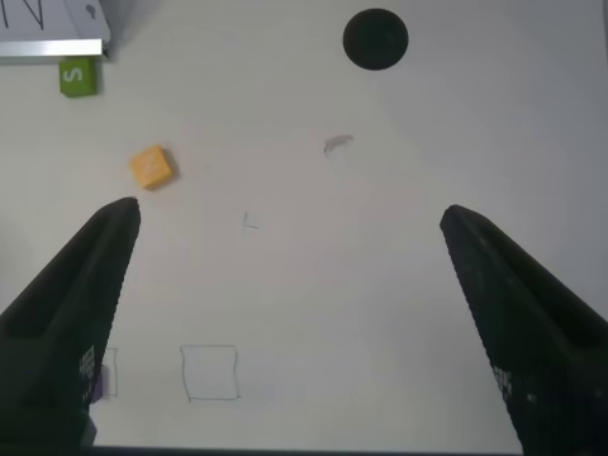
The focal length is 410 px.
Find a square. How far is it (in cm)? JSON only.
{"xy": [208, 360], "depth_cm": 36.6}
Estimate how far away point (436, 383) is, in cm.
35.1
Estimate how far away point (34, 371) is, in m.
0.072
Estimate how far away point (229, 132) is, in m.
0.378
